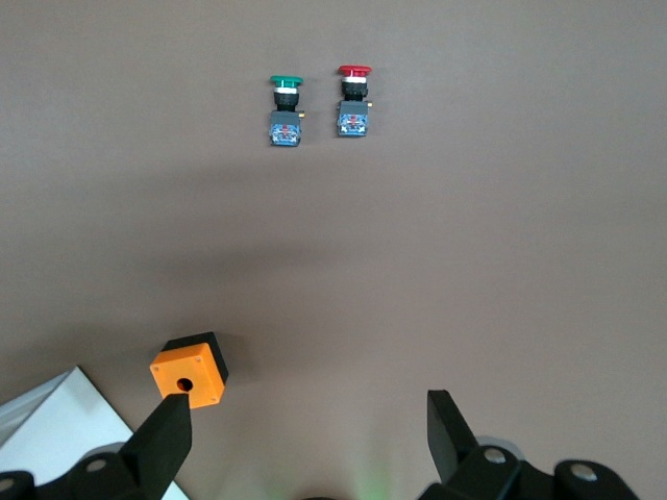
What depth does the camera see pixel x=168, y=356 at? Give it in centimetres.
53.8 centimetres

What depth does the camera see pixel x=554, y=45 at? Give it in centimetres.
47.3 centimetres

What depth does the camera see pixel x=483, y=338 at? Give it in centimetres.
59.6 centimetres

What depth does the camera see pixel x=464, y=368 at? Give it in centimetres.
61.1 centimetres

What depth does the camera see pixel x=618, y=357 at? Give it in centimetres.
61.2 centimetres

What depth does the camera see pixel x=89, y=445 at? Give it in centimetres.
54.3 centimetres

